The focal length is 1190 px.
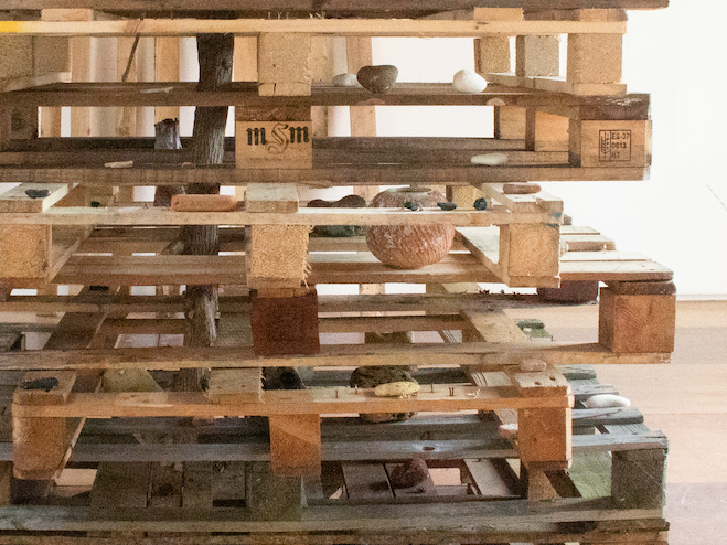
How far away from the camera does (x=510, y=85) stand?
333 centimetres

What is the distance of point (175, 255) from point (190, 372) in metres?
0.49

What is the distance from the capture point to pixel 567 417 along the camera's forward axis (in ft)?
8.78

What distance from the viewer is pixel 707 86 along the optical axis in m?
6.33

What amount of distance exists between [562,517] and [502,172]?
78 cm

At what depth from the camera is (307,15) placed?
2.76 meters

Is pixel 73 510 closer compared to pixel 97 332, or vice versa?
pixel 73 510

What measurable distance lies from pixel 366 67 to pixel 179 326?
1.08 metres

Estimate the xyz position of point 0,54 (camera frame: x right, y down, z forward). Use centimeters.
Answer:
(-87, -52, 276)

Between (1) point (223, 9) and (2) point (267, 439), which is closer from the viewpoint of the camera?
(1) point (223, 9)

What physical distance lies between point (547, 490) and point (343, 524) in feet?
1.82

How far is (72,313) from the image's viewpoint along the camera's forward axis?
10.9 ft

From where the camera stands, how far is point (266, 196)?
8.04 ft

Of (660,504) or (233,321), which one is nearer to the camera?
(660,504)

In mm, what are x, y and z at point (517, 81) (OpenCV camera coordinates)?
(420, -524, 3248)

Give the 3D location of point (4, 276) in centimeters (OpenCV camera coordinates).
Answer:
(-74, 1, 244)

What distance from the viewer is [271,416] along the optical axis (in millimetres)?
2681

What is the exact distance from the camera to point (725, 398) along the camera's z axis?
4.84m

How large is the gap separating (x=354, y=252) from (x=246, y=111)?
0.65 metres

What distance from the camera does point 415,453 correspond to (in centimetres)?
296

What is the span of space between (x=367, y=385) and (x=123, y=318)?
3.02 ft
